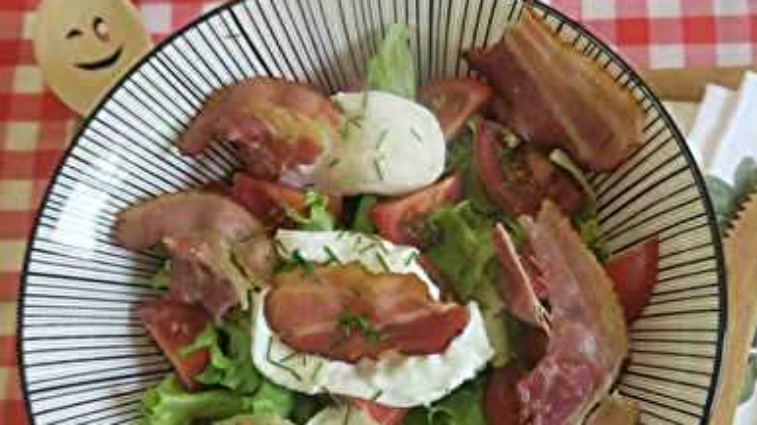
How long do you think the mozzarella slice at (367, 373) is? about 81 mm
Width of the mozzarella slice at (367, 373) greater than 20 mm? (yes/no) yes
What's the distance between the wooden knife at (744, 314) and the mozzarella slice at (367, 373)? about 154 mm
